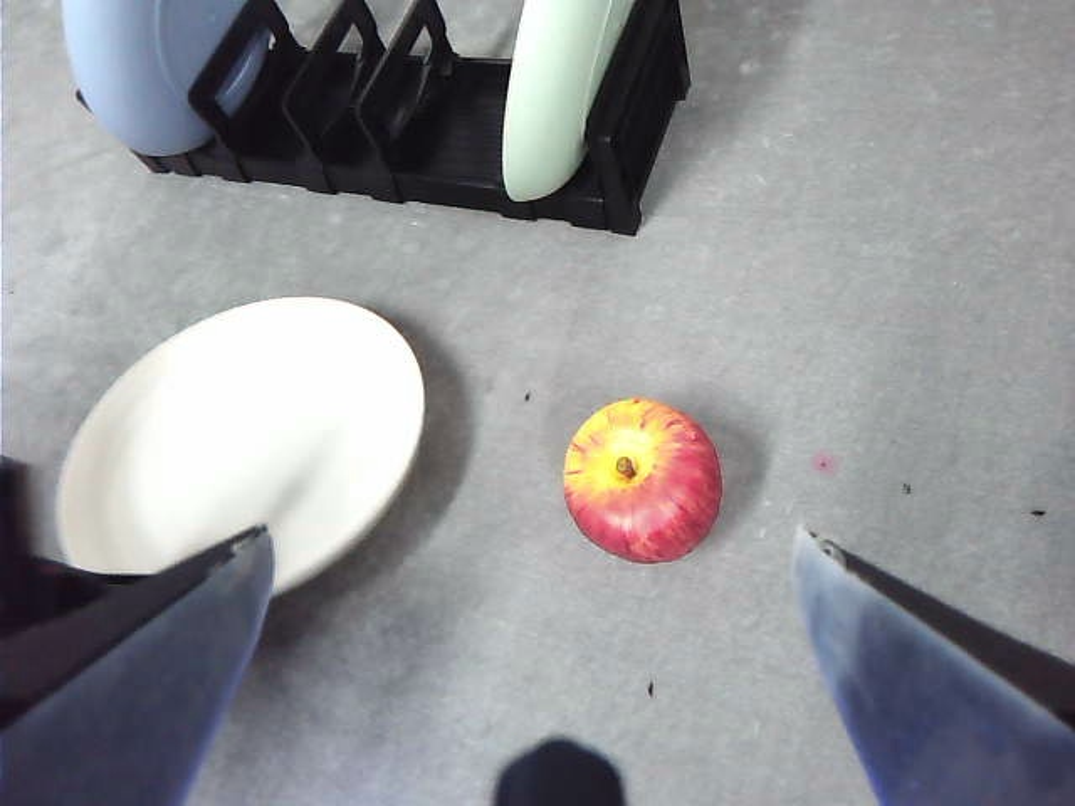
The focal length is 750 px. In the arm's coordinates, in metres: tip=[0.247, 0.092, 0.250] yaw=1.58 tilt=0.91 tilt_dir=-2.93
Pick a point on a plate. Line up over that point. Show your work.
Plate: at (254, 429)
Spot straight below the gripper: (679, 716)
Offset right in the image: about -0.243 m
Offset up in the image: about 0.167 m
Image right, in the arm's axes = (cos(yaw), sin(yaw)) = (cos(1.58), sin(1.58)) = (-0.009, 1.000)
Image up, in the arm's axes = (-sin(yaw), cos(yaw)) = (-1.000, -0.009)
Move = offset right * image right + offset up * image up = -0.243 * (-0.009, 1.000) + 0.167 * (-1.000, -0.009) = (-0.165, -0.245) m
Target = tip + move = (0.247, 0.092) + (-0.165, -0.245) = (0.082, -0.153) m
Length of the move = sqrt((-0.165)^2 + (-0.245)^2) = 0.295 m
Lined up to begin with (within 0.02 m)? 0.295 >= 0.02, so no
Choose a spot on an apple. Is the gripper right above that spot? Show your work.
Apple: at (642, 479)
Spot straight below the gripper: (679, 716)
Offset right in the image: about -0.003 m
Offset up in the image: about 0.087 m
Image right, in the arm's axes = (cos(yaw), sin(yaw)) = (cos(1.58), sin(1.58)) = (-0.009, 1.000)
Image up, in the arm's axes = (-sin(yaw), cos(yaw)) = (-1.000, -0.009)
Move = offset right * image right + offset up * image up = -0.003 * (-0.009, 1.000) + 0.087 * (-1.000, -0.009) = (-0.087, -0.004) m
Target = tip + move = (0.247, 0.092) + (-0.087, -0.004) = (0.160, 0.088) m
Length of the move = sqrt((-0.087)^2 + (-0.004)^2) = 0.087 m
Lined up (within 0.02 m)? 0.087 >= 0.02, so no
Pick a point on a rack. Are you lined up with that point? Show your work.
Rack: at (439, 151)
Spot straight below the gripper: (679, 716)
Offset right in the image: about -0.132 m
Offset up in the image: about 0.353 m
Image right, in the arm's axes = (cos(yaw), sin(yaw)) = (cos(1.58), sin(1.58)) = (-0.009, 1.000)
Image up, in the arm's axes = (-sin(yaw), cos(yaw)) = (-1.000, -0.009)
Move = offset right * image right + offset up * image up = -0.132 * (-0.009, 1.000) + 0.353 * (-1.000, -0.009) = (-0.352, -0.135) m
Target = tip + move = (0.247, 0.092) + (-0.352, -0.135) = (-0.105, -0.043) m
Length of the move = sqrt((-0.352)^2 + (-0.135)^2) = 0.377 m
Lined up (within 0.02 m)? 0.377 >= 0.02, so no
